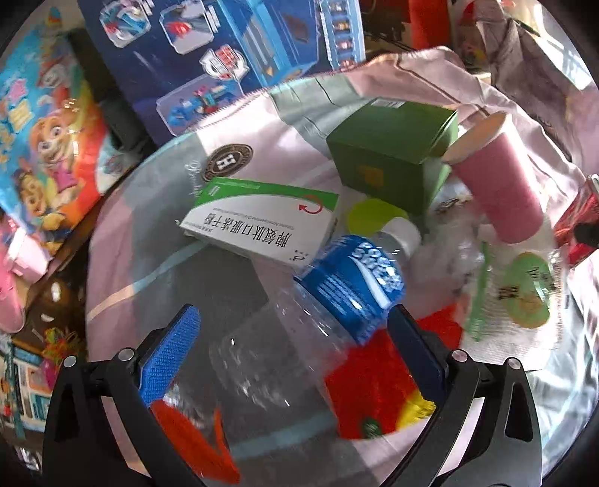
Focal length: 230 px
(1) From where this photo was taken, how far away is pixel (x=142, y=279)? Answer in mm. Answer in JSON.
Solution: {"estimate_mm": 238}
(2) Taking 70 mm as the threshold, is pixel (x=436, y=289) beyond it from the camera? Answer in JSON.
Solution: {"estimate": true}
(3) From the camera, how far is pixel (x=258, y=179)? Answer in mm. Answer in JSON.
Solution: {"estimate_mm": 272}
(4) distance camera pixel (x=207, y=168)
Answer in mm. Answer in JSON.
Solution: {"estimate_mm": 318}
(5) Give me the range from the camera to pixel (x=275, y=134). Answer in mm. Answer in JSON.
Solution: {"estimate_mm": 318}
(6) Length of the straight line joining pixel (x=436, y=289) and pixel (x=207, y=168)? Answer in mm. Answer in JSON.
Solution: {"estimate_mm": 327}
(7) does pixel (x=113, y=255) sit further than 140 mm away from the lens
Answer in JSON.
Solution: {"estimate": true}
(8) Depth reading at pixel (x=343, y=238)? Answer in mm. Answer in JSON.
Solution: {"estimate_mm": 145}
